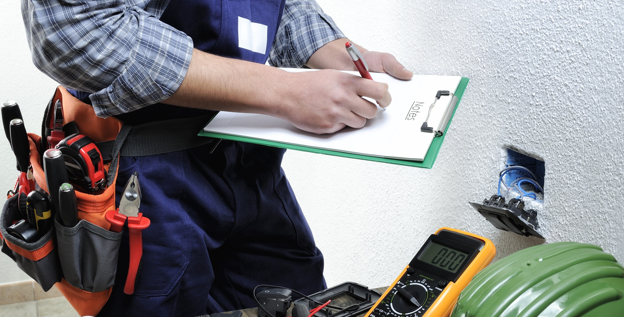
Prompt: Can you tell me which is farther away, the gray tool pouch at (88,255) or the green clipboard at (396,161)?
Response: The gray tool pouch.

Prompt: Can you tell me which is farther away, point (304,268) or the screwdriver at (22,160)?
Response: Point (304,268).

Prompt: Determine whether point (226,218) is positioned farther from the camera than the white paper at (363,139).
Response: Yes.

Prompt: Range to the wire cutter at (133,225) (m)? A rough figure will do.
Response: Roughly 0.69 metres.

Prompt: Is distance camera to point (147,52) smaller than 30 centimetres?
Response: No.

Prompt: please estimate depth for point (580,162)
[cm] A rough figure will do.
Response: Roughly 68 centimetres.

